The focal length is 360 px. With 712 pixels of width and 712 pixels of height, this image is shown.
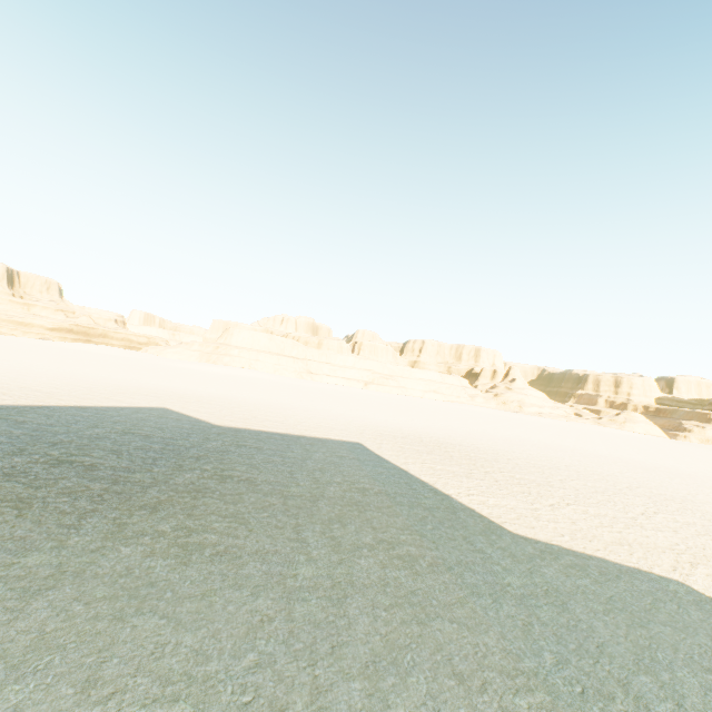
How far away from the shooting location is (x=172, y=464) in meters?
9.66

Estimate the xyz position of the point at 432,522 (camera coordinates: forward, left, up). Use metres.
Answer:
(8.48, -1.81, -3.96)

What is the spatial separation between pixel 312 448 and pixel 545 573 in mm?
9218

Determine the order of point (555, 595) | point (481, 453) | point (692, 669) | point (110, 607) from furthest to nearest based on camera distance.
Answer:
point (481, 453)
point (555, 595)
point (692, 669)
point (110, 607)

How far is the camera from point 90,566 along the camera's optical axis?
486 cm

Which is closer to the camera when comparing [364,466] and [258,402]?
[364,466]

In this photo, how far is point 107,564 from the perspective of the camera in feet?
16.3

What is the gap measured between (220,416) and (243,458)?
25.7 feet

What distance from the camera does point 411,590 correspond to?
553cm

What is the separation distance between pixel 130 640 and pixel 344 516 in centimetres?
474

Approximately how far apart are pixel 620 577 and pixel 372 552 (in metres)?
5.08

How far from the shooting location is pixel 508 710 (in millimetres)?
3660

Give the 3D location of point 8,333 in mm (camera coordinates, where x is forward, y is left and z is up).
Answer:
(71188, 69519, 4560)

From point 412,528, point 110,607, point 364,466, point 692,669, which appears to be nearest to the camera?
point 110,607

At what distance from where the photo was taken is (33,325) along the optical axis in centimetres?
7431

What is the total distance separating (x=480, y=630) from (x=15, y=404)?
57.1ft

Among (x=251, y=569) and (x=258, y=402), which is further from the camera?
(x=258, y=402)

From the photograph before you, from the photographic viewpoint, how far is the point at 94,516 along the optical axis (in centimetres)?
621

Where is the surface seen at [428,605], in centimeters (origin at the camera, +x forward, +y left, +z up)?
(520, -107, -365)

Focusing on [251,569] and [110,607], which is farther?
[251,569]

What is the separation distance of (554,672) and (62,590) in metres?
6.04

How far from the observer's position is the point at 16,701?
2.98 meters

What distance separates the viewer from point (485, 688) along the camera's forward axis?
153 inches
